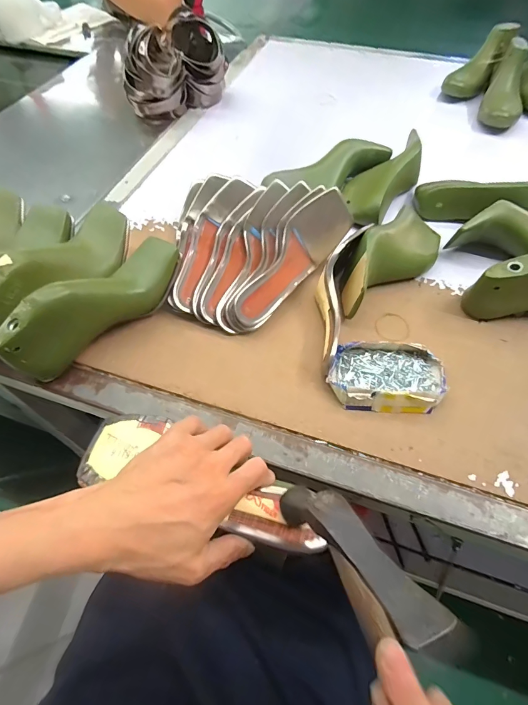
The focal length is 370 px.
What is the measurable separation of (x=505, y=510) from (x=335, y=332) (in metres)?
0.245

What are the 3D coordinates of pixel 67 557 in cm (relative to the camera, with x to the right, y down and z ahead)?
(-11.4, 11.9, 21.2)

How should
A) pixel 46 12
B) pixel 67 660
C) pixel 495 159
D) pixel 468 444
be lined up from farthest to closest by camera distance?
pixel 46 12 → pixel 495 159 → pixel 67 660 → pixel 468 444

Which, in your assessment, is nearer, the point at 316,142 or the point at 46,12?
the point at 316,142

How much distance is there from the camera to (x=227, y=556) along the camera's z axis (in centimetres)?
26.7

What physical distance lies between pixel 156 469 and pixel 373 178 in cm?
55.8

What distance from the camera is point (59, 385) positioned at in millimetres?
434

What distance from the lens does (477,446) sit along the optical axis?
1.302 ft

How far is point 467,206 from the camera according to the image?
57.3 centimetres

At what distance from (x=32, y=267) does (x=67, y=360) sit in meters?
0.116

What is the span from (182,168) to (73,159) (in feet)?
2.013

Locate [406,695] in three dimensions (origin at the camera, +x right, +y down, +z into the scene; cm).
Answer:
(7.3, 17.6, 18.7)

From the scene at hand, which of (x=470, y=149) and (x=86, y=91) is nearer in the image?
(x=470, y=149)

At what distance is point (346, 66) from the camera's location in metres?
0.933

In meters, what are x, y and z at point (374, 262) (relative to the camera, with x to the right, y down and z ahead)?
(0.141, -0.115, 0.467)

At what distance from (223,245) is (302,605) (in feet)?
1.636

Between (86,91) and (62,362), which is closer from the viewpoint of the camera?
(62,362)

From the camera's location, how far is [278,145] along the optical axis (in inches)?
30.03

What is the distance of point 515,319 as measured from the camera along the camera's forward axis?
500 millimetres

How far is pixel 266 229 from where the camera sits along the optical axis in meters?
0.521

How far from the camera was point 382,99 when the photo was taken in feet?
2.804

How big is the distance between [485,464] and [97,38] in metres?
1.603

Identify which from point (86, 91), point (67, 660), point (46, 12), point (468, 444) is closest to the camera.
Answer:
point (468, 444)
